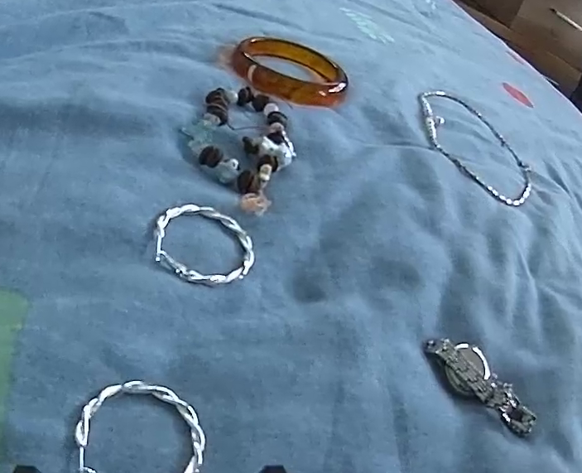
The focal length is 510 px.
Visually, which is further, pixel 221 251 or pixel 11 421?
pixel 221 251

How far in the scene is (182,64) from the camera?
290 mm

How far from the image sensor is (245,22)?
0.37m

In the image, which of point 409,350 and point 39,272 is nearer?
point 39,272

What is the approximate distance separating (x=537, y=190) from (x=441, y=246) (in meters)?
0.16

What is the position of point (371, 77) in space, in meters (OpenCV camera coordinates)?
(0.066, -0.122, 0.376)

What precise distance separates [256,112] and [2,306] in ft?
0.57

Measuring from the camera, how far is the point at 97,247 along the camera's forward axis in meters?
0.18

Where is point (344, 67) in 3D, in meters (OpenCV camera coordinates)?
(0.046, -0.127, 0.370)

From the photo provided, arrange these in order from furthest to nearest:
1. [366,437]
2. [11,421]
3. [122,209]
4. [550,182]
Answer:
1. [550,182]
2. [122,209]
3. [366,437]
4. [11,421]

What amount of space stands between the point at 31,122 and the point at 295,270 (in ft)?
0.44

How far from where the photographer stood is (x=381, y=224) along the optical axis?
24.5cm

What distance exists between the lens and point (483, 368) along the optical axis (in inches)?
8.29

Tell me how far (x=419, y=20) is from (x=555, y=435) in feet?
1.95

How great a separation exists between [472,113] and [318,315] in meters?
0.31

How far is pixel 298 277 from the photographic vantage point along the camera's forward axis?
0.20 metres

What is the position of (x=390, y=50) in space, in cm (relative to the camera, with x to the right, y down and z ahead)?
(10.3, -17.9, 46.2)

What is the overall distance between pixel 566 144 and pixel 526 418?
412mm

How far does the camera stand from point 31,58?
0.25 m

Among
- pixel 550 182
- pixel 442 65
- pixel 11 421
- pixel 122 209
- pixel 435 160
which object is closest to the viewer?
pixel 11 421

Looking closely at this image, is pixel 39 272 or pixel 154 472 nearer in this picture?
pixel 154 472

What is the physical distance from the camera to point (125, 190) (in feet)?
0.66

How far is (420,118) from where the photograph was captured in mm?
354
